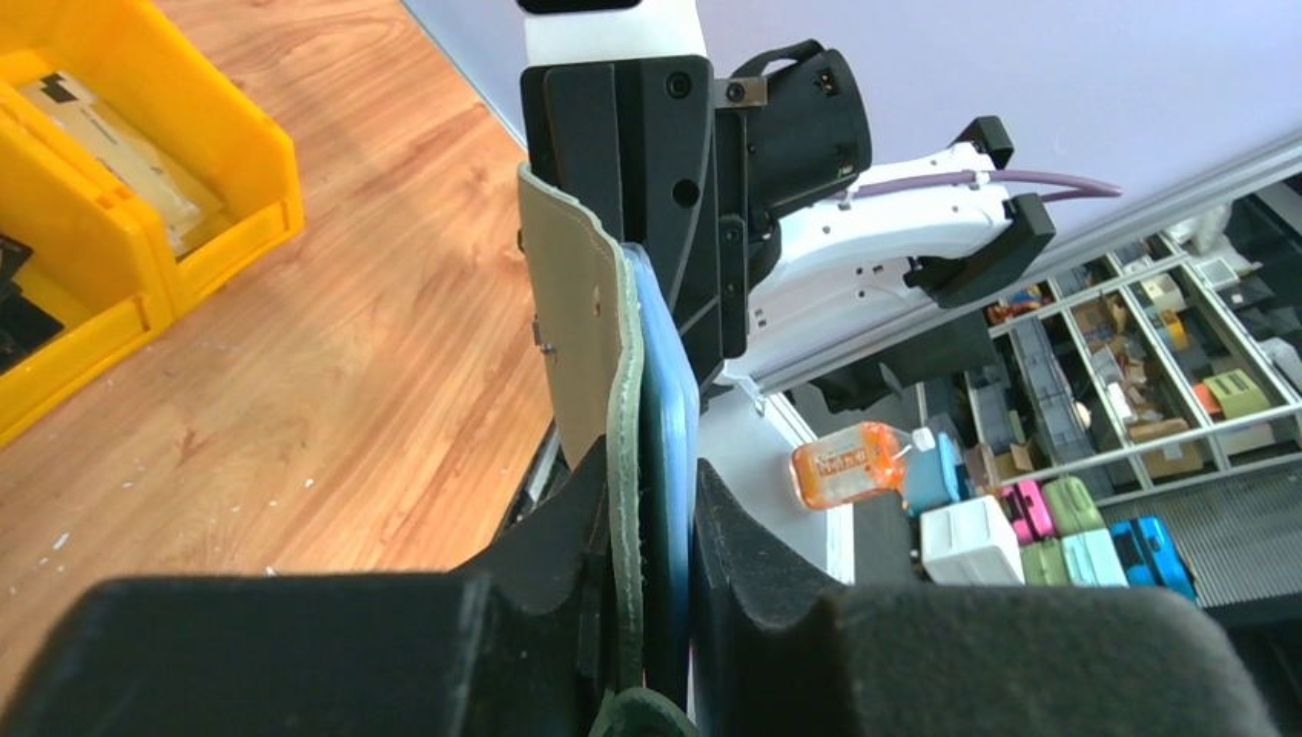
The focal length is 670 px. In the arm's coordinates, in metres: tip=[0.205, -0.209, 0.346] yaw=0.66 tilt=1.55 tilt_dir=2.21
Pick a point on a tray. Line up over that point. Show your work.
Tray: at (231, 171)
Going straight down, the gripper lands at: (163, 684)
Gap right in the image ~ -0.100 m, ignoring height (the point only appears right of the landing spot because of the viewpoint)
Gap up in the image ~ 0.289 m
Image right, in the arm's axes = (cos(yaw), sin(yaw)) = (cos(0.66), sin(0.66)) = (0.790, 0.613)
Image up, in the arm's axes = (-sin(yaw), cos(yaw)) = (-0.613, 0.790)
Move = gap right * image right + gap up * image up = -0.100 * (0.790, 0.613) + 0.289 * (-0.613, 0.790) = (-0.256, 0.167) m
Goal = tip + move = (0.205, -0.209) + (-0.256, 0.167) = (-0.051, -0.042) m
Distance to move = sqrt((-0.256)**2 + 0.167**2) = 0.306 m
Lined up before the move (within 0.02 m)? 0.306 >= 0.02, so no
